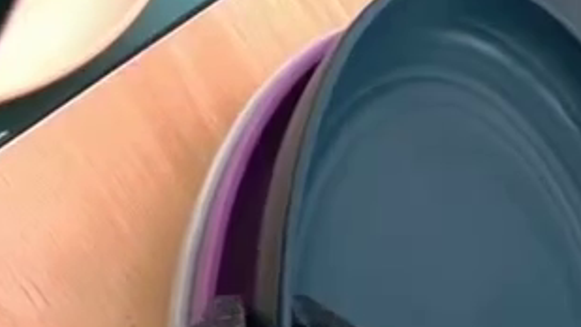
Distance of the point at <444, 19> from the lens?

17.8 centimeters or so.

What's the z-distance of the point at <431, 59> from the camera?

That's 17.8 centimeters.

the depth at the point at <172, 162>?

Roughly 15.4 centimeters.

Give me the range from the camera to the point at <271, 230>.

Approximately 10.1 centimeters.

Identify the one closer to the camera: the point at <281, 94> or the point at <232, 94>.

The nearer one is the point at <281, 94>.

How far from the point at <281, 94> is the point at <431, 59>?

approx 6.2 centimeters

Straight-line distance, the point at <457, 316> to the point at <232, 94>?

Estimated: 8.5 centimeters.

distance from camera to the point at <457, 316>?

I'd say 16.6 centimeters.

